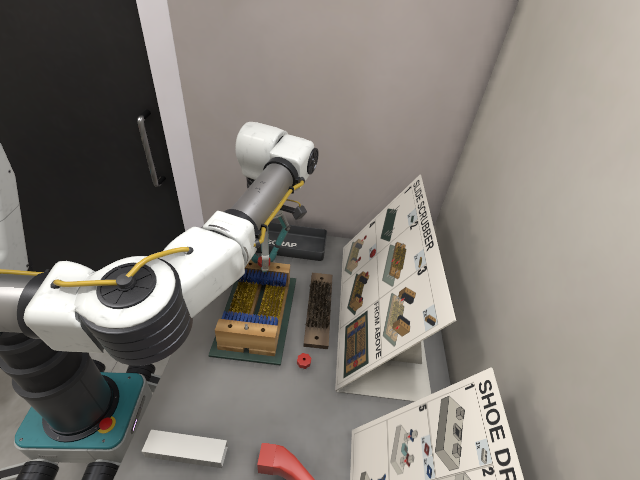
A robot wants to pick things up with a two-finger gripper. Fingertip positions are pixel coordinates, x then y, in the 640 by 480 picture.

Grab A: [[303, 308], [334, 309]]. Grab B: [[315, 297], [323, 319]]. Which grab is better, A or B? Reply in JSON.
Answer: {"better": "A", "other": "too_narrow"}

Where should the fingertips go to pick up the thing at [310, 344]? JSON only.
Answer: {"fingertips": [[304, 304], [333, 307]]}

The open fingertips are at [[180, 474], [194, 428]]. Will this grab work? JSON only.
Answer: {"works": true}

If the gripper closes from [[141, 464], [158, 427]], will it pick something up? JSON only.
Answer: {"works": false, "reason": "off_balance"}

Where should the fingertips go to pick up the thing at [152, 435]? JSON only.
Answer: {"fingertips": [[180, 469], [192, 432]]}

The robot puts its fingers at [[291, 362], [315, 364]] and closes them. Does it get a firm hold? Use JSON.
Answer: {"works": true}

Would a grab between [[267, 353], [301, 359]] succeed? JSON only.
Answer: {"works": false, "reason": "finger_hits_object"}

